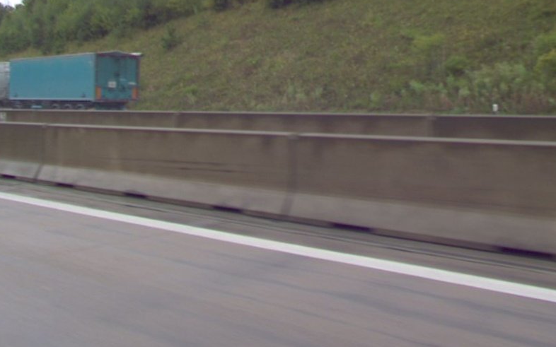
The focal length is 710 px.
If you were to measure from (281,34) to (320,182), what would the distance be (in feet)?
137

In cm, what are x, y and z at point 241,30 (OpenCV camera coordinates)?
(-276, -1058, 5307)

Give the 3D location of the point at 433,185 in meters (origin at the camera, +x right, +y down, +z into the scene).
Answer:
(1.59, 0.12, 7.23)

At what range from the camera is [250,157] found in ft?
29.6

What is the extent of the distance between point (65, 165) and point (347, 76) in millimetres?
27926

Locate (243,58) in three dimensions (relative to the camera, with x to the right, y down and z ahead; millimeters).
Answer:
(-2391, -7796, 48677)

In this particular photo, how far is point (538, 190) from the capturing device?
6.51 metres

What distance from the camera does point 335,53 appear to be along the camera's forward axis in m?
42.4

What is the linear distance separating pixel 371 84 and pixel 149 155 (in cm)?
2767

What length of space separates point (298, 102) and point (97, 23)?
38.9 metres

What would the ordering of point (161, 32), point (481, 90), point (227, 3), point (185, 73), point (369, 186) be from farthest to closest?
point (161, 32), point (227, 3), point (185, 73), point (481, 90), point (369, 186)

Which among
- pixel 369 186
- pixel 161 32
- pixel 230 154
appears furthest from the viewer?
pixel 161 32

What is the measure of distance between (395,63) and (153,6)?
34.4m

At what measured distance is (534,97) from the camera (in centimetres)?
2970

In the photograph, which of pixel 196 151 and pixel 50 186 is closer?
pixel 196 151

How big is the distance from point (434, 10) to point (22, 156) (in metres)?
32.5

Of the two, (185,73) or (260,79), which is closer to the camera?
(260,79)

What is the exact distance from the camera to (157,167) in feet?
34.0

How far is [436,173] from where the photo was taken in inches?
281

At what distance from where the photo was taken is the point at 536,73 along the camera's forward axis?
31.0 m

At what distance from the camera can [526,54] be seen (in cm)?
3293

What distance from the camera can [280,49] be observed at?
4695 cm

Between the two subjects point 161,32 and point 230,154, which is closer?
point 230,154
